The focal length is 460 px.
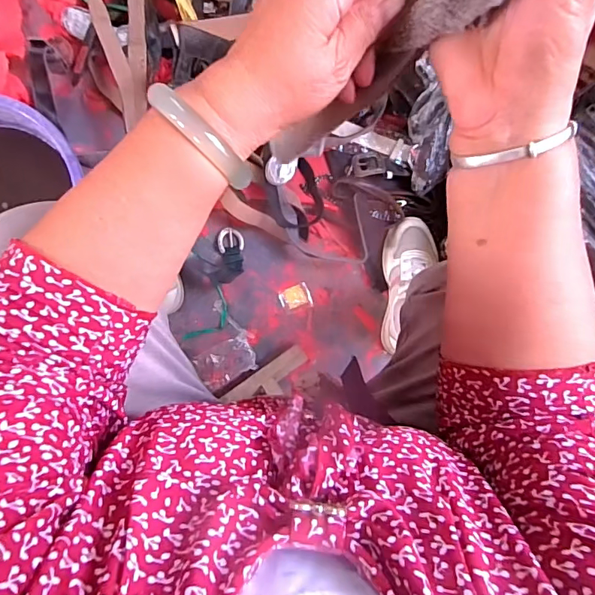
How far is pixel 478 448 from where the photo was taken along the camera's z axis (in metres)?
0.31

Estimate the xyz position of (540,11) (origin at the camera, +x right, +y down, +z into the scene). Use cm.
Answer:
(11.7, -13.7, 22.0)

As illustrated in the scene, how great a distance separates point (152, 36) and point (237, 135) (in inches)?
23.69

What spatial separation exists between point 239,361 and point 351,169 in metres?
0.39

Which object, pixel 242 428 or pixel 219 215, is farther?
pixel 219 215

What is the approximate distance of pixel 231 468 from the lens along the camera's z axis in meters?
0.28

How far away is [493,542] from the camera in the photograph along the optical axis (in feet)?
0.78

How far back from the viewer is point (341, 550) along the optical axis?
22.4cm

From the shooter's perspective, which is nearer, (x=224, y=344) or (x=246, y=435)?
(x=246, y=435)

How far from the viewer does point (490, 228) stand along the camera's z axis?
0.27m

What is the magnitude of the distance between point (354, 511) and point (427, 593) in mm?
55

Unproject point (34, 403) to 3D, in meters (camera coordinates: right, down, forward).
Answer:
(-0.140, 0.057, 0.244)

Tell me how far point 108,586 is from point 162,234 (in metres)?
0.18

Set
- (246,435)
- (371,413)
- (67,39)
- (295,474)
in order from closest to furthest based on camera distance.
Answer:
(295,474)
(246,435)
(371,413)
(67,39)

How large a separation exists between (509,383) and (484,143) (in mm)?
152

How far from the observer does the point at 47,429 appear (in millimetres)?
240

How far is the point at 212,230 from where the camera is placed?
0.81 meters

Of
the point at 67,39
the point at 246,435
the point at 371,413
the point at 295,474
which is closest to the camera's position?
the point at 295,474

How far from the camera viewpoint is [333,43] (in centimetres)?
24.3

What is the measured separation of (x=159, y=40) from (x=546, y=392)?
2.449ft

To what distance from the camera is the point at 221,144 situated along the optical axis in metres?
0.26

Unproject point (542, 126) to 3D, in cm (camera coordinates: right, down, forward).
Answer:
(13.0, -9.1, 24.4)
